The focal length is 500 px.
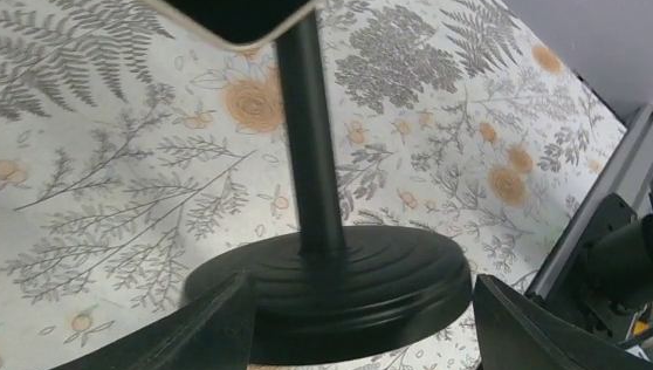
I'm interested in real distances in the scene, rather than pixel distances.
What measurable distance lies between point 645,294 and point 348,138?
25.3 cm

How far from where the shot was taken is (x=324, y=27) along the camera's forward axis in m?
0.436

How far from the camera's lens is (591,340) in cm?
8.9

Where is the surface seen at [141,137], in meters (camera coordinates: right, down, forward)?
(-0.111, -0.028, 0.318)

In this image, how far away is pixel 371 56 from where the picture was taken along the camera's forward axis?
44.0 centimetres

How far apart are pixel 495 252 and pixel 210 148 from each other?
0.734 feet

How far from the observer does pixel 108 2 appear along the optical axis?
0.362 meters

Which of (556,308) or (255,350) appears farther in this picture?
(556,308)

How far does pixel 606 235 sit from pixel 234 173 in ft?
1.073

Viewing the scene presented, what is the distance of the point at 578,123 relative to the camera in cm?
51.6

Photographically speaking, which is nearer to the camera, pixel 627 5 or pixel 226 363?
pixel 226 363

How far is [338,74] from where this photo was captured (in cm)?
41.4

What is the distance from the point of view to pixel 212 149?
1.090ft

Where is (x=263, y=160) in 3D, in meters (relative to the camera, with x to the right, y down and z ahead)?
(-0.041, -0.015, 0.342)

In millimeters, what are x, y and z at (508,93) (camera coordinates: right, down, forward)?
(182, -91, 494)

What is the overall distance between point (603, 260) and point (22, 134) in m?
0.402

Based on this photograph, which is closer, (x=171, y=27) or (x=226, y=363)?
(x=226, y=363)

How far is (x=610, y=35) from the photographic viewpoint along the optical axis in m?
0.596

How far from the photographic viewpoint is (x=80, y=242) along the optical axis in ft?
0.894

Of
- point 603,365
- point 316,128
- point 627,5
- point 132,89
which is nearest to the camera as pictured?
point 603,365

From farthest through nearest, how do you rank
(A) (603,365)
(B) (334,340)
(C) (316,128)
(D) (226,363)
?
(C) (316,128) > (B) (334,340) > (D) (226,363) > (A) (603,365)

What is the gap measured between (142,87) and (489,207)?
270 mm
